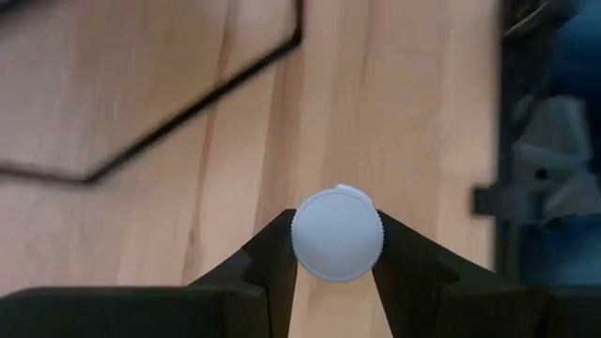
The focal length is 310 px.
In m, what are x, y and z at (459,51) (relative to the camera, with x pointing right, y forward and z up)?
(0.136, 0.262, 0.105)

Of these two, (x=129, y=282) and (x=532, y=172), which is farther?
(x=532, y=172)

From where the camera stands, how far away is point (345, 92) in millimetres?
251

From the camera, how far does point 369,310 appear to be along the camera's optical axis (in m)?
0.230

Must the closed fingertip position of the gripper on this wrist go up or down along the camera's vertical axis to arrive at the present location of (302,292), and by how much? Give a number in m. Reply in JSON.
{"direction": "down", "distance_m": 0.072}

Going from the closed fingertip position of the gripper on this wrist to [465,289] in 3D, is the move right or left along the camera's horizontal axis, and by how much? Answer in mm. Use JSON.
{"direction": "right", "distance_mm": 20}

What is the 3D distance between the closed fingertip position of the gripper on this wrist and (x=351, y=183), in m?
0.136

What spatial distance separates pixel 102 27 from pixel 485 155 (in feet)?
1.090

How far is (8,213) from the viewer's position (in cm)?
22.4

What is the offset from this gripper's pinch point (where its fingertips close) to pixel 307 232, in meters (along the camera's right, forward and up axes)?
(-0.009, -0.016, 0.001)

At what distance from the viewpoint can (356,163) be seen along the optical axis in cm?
24.4

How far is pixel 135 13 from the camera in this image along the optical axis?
0.818 ft

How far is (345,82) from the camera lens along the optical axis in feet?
0.827

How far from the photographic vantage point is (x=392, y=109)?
9.90 inches

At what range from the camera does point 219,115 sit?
24.3 centimetres

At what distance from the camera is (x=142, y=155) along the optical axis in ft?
0.771

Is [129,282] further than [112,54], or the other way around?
[112,54]

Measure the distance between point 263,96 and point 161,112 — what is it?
3.20 inches

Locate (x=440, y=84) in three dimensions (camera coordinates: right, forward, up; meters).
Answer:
(0.117, 0.257, 0.075)

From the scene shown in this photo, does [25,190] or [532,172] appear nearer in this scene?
[25,190]

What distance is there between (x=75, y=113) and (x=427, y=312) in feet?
0.911

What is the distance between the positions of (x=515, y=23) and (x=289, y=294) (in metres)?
0.276

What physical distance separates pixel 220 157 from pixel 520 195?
0.242m

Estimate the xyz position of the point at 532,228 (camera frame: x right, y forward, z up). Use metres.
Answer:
(0.189, 0.248, -0.047)

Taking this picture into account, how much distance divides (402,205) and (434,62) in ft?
0.414
